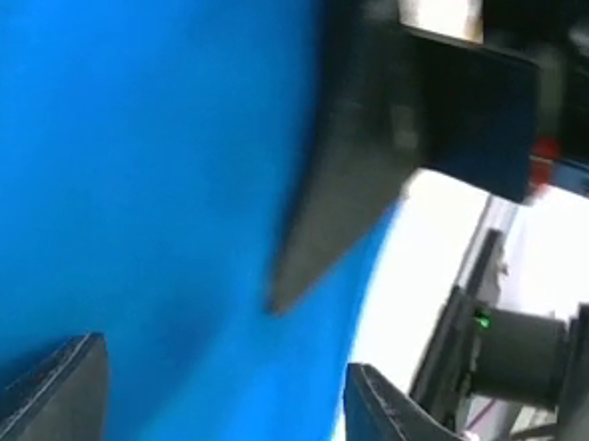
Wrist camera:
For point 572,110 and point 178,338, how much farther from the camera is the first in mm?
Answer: Approximately 47 mm
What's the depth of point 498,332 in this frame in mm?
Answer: Approximately 524 mm
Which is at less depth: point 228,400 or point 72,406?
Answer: Point 72,406
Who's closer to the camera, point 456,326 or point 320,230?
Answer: Point 320,230
